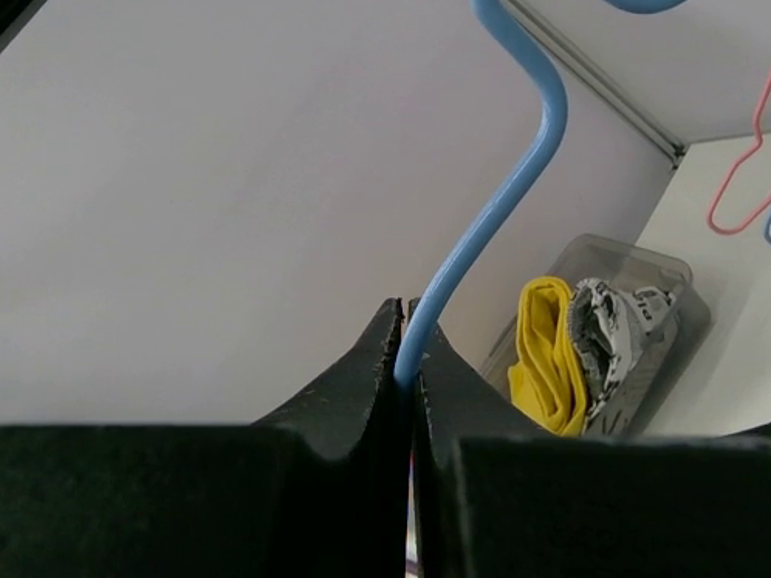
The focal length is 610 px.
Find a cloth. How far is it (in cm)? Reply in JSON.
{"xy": [547, 375], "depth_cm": 75.3}
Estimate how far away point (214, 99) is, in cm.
87.6
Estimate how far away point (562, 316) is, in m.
0.78
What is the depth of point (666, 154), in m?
1.12
